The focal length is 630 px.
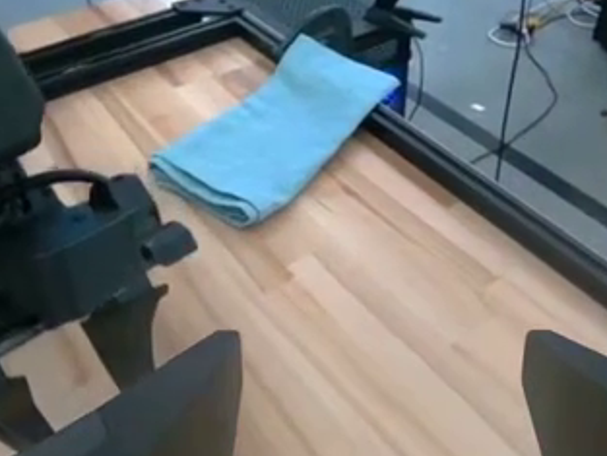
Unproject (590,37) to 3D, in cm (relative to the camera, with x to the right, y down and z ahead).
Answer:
(114.0, -75.3, 244.8)

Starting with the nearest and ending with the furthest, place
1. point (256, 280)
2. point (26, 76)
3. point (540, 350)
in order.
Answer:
point (540, 350)
point (26, 76)
point (256, 280)

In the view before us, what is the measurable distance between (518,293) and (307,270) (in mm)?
153

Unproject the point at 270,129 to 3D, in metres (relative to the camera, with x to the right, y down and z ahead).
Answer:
(-0.029, -0.089, 0.573)

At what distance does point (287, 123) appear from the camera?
57.7 centimetres

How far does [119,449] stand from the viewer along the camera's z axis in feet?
0.212

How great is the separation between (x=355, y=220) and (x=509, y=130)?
167.0cm

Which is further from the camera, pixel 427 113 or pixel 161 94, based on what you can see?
pixel 427 113

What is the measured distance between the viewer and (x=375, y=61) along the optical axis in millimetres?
1132

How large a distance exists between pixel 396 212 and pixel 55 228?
298mm

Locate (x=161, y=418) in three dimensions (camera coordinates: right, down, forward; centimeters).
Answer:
(-1.6, 2.2, 7.2)

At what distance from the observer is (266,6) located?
1166mm

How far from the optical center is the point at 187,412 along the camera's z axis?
0.250 feet

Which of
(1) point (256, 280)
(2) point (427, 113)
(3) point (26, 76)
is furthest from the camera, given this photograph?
(2) point (427, 113)

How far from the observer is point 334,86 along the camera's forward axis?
598mm

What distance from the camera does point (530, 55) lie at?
7.746 feet

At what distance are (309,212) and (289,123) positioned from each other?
0.109m

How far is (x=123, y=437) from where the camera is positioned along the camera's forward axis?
6.8 centimetres

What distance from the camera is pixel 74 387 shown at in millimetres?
399

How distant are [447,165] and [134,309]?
0.974ft

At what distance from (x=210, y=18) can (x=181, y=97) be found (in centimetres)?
14.1

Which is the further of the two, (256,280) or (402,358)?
(256,280)

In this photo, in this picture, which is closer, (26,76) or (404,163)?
(26,76)
